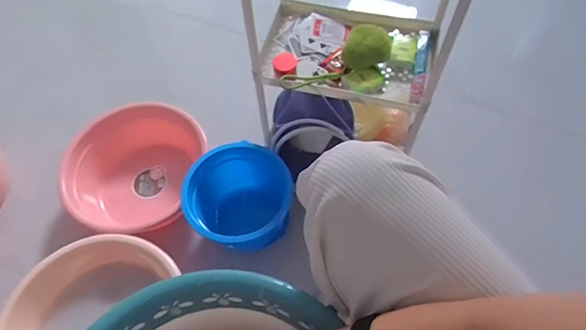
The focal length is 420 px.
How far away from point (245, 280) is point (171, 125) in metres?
0.585

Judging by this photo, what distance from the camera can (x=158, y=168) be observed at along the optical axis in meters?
0.969

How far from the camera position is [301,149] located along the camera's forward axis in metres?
0.898

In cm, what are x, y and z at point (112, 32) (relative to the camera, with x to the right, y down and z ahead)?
(-82.5, -60.3, 190.0)

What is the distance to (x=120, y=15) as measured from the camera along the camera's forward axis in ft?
6.346

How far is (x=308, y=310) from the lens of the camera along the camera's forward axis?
0.446 meters

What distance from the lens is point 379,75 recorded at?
0.718 metres

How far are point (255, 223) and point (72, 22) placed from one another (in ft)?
4.957

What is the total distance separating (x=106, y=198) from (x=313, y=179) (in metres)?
0.696

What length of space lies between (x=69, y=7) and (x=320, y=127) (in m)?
1.554

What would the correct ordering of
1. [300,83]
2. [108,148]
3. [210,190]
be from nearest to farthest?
[300,83], [210,190], [108,148]

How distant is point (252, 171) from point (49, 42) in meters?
1.457

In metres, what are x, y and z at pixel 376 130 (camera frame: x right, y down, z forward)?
(0.179, -0.074, 0.896)

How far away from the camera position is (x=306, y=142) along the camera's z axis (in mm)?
881

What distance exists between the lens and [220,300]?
1.574 ft

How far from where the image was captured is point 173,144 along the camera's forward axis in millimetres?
959

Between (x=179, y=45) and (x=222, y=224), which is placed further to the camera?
(x=179, y=45)

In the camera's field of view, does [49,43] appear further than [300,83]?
Yes

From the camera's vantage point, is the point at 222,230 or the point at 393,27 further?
the point at 222,230

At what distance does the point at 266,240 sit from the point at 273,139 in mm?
219

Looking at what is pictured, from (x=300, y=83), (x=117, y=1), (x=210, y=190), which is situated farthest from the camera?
(x=117, y=1)

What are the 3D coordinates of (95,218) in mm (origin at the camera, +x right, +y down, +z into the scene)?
(-408, 110, 859)

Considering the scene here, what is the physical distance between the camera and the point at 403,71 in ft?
2.429
